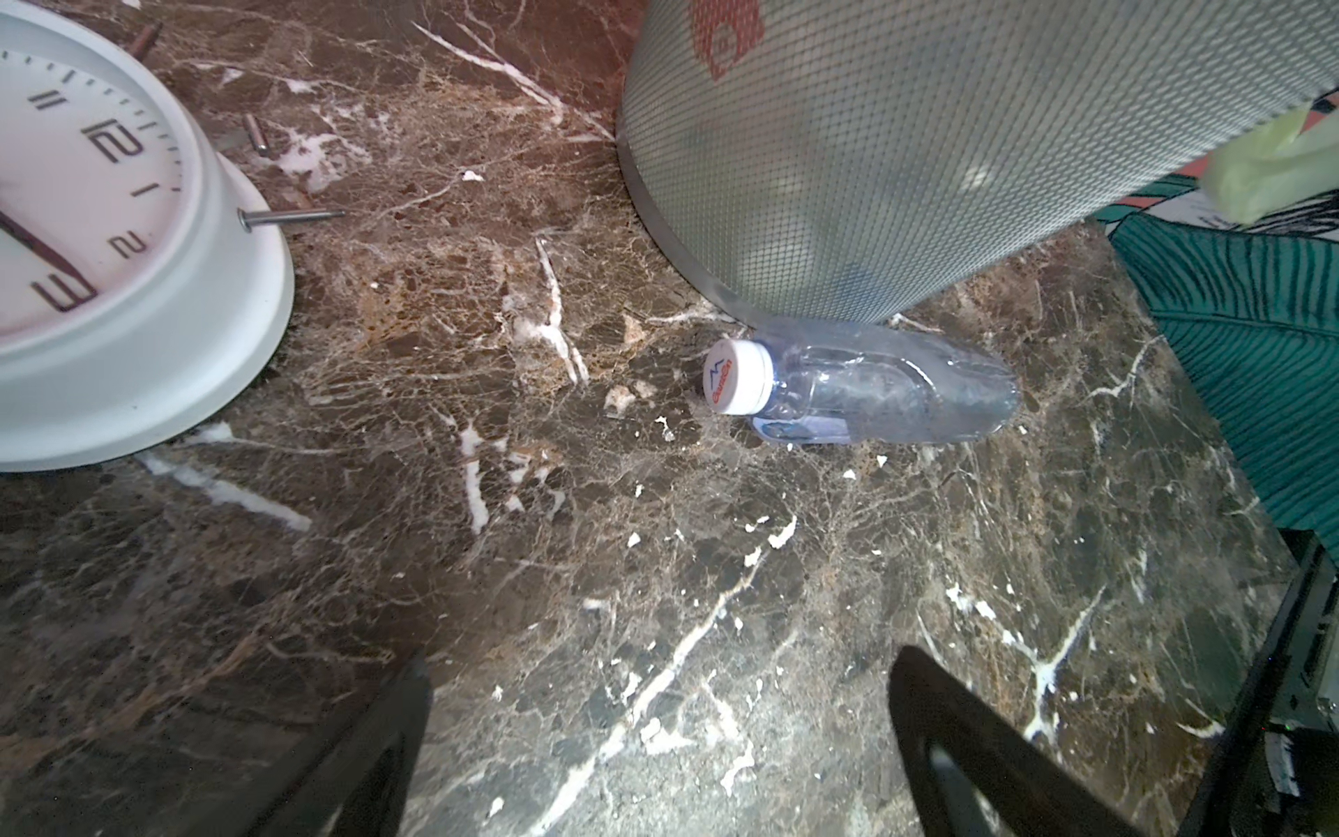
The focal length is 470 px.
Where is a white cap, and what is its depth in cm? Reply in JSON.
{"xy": [748, 377], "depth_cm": 19.9}
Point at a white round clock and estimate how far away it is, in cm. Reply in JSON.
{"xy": [109, 253], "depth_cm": 12.4}
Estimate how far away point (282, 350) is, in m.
0.171
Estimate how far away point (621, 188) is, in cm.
25.8
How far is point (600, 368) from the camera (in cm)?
22.0
